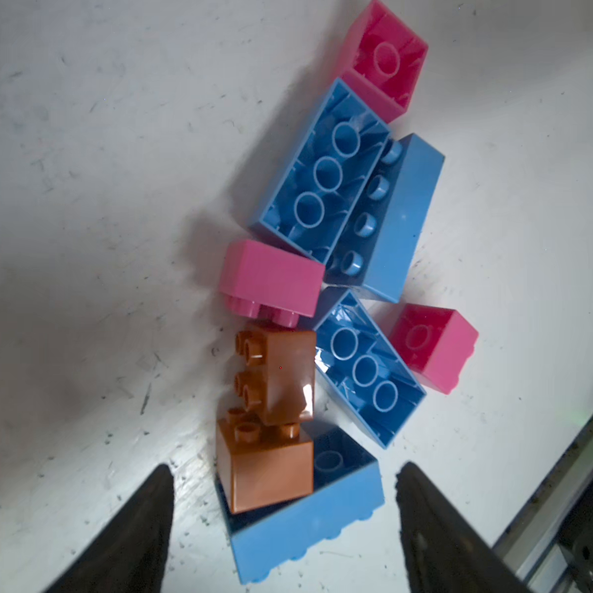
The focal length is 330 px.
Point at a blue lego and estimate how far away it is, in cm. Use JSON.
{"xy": [373, 254], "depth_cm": 13.2}
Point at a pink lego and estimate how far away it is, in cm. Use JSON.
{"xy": [432, 338], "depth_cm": 15.1}
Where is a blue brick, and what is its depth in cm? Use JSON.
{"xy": [370, 379], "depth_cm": 14.5}
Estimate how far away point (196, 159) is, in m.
0.14
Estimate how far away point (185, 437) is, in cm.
14.0
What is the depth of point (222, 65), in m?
0.14
